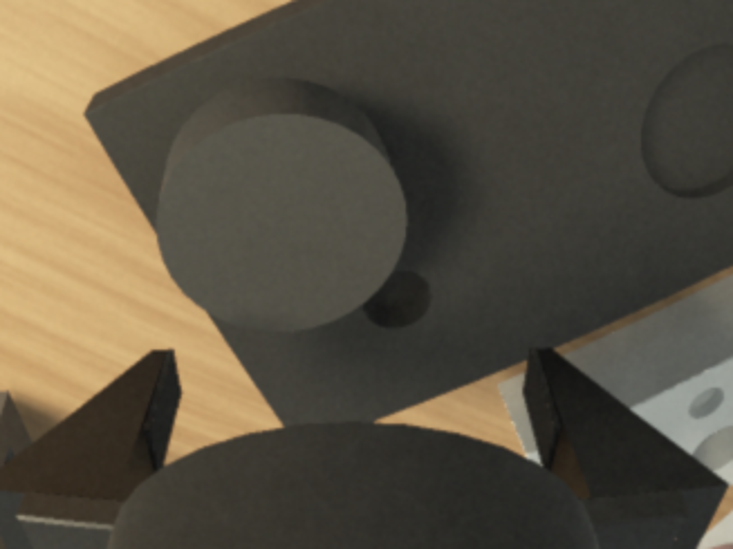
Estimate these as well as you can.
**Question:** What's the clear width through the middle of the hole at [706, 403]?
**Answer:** about 0.5 in

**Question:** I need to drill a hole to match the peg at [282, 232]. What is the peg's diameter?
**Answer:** about 2.1 in

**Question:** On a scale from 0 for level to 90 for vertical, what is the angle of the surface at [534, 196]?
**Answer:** about 0°

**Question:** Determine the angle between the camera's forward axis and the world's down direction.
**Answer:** about 35°

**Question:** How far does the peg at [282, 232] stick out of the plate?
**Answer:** about 0.9 in

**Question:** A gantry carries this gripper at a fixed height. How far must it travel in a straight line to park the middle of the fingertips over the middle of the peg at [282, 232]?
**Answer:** about 1.0 in

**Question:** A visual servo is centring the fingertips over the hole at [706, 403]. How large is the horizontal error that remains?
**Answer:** about 5.0 in

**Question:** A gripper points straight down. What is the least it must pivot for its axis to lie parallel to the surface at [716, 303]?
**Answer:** about 0°

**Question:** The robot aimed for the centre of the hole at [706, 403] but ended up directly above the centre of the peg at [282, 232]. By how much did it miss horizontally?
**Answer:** about 5.9 in

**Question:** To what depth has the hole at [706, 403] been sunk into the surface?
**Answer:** about 0.2 in

